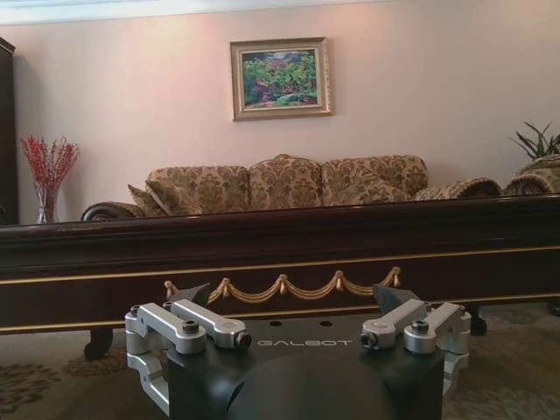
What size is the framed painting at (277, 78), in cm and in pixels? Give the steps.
Real size ~ 73.3 cm
Edge pixels: (233, 81), (328, 76)
Size in the image = sqrt((328 - 233)**2 + (81 - 76)**2) = 95 px
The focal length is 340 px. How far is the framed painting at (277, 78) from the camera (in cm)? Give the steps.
Depth = focal length * real size / size in the image = 340 * 73.3 / 95 = 262.3 cm
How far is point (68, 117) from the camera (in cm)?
263.4
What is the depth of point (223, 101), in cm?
263.0
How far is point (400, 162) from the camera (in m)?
2.303
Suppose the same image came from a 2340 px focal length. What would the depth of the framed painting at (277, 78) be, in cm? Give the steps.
Depth = focal length * real size / size in the image = 2340 * 73.3 / 95 = 1805.5 cm
